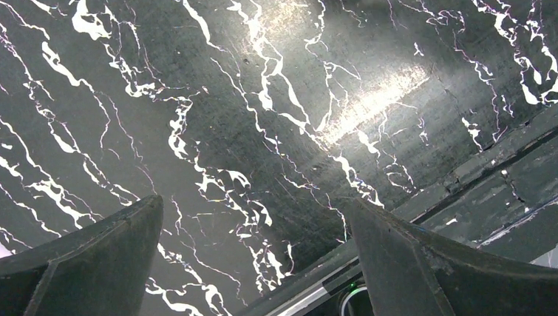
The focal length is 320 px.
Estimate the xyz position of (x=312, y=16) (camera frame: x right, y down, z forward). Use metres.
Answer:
(0.033, -0.139, 0.319)

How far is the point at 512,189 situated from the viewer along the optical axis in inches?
14.65

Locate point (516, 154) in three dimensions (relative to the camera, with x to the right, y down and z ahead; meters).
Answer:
(0.260, -0.004, 0.364)

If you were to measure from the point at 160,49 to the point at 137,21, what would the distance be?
3.4 centimetres

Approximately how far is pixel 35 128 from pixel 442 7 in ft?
1.445

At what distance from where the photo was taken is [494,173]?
0.368m

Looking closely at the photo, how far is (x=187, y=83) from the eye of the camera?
32.8 centimetres

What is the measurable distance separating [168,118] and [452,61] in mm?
298

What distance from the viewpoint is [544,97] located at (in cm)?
34.7

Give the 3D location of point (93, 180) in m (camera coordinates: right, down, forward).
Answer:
(-0.210, 0.026, 0.346)

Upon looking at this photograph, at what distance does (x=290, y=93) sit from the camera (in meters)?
0.335

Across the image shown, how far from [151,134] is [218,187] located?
0.303 ft

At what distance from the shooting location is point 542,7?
32.7 centimetres

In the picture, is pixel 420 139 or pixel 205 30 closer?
pixel 205 30

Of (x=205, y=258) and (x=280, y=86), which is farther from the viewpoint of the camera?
(x=205, y=258)

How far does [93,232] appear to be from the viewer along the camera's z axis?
0.093m

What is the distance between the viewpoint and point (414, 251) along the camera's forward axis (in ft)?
0.294

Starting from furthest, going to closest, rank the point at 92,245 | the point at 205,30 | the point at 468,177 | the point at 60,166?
the point at 468,177 > the point at 60,166 > the point at 205,30 > the point at 92,245

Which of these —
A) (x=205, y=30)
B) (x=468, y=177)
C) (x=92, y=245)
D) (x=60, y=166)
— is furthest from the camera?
(x=468, y=177)

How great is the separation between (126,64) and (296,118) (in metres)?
0.185

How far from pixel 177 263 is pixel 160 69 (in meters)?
0.222

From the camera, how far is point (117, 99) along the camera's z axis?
32.8 cm
